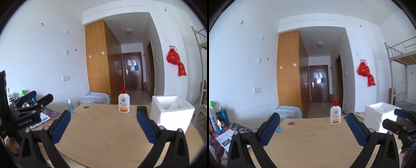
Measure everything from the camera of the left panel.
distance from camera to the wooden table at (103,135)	0.34 meters
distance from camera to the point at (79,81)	1.75 meters
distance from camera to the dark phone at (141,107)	0.56 meters
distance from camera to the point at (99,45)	1.76 meters
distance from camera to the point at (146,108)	0.53 meters
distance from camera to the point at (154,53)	1.80 meters
